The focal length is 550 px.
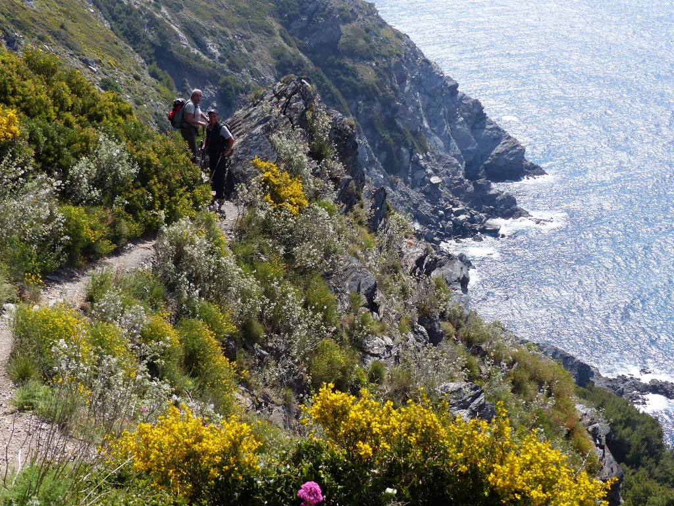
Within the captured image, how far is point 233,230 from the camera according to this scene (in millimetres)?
12320

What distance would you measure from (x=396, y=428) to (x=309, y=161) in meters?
12.8

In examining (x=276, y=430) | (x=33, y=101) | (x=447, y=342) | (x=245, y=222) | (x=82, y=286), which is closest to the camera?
(x=276, y=430)

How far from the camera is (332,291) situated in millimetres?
12602

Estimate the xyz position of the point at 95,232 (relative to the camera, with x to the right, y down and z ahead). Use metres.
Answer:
(-3.91, -0.34, 8.84)

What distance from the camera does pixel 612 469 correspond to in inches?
576

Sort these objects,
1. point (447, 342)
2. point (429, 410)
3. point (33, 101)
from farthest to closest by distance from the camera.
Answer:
1. point (447, 342)
2. point (33, 101)
3. point (429, 410)

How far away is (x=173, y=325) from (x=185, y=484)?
13.4 ft

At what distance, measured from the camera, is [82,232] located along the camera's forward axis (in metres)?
8.44

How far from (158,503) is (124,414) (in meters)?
1.36

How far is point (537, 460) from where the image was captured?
4.86 m

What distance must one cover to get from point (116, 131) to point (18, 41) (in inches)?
2270

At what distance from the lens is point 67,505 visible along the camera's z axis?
3969mm

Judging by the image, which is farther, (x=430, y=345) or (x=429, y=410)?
(x=430, y=345)

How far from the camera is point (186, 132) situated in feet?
44.3

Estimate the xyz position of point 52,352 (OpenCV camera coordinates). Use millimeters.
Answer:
(-2990, 1050, 5746)

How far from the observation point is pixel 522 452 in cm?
495

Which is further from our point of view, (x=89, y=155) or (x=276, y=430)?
(x=89, y=155)

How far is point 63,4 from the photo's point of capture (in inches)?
3120

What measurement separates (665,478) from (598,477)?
124ft

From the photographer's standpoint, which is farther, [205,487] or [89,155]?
[89,155]

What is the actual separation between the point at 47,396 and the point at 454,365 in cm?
1050

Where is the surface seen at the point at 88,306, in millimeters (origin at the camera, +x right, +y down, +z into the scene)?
(-3386, 731, 7438)
